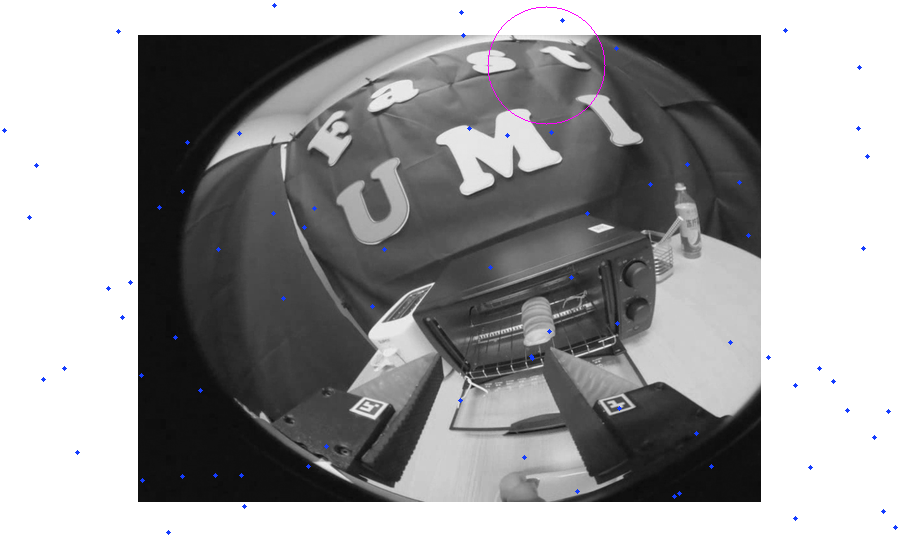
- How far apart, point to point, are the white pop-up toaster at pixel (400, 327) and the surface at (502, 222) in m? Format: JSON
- {"result_m": 0.434}
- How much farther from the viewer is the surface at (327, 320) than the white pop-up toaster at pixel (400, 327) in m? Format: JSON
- {"result_m": 0.424}
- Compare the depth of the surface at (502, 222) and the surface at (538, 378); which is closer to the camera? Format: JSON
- {"result": "surface at (538, 378)"}
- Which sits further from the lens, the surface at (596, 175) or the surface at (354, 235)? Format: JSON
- {"result": "surface at (354, 235)"}
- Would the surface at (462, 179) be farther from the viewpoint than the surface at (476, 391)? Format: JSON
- {"result": true}
